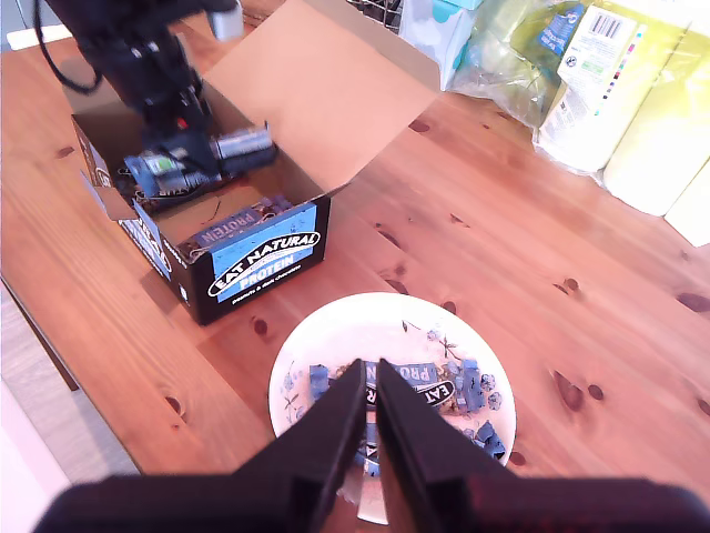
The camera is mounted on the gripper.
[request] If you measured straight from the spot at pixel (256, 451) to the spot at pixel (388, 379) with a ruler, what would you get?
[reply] 30.8 centimeters
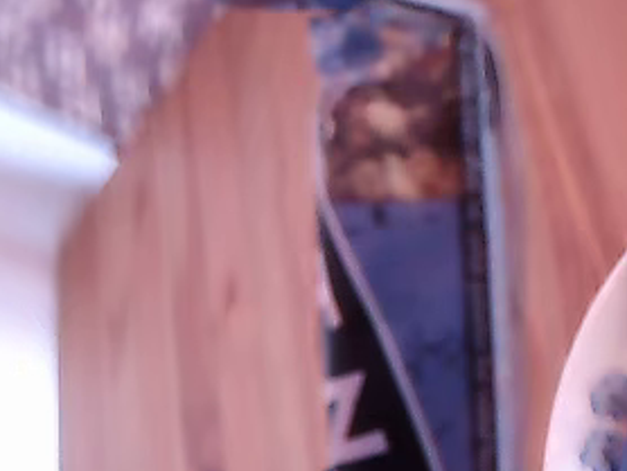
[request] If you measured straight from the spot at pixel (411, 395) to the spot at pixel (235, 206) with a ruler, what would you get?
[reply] 53.5 centimeters
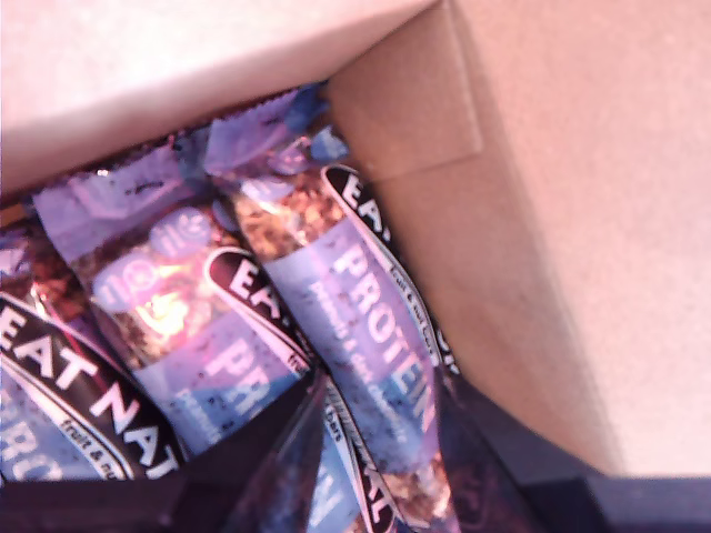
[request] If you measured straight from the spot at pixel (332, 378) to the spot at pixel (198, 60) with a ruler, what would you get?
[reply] 8.6 centimeters
